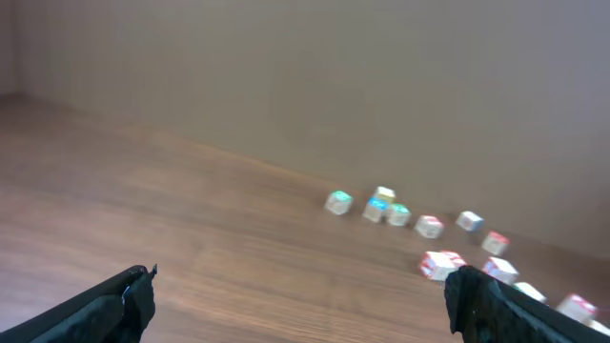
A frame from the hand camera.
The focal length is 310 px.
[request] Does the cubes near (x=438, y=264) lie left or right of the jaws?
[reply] Right.
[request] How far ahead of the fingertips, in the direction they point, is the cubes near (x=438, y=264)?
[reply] 27.0 centimetres.
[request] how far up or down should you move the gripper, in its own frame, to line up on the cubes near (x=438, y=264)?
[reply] Down 24.3 centimetres.
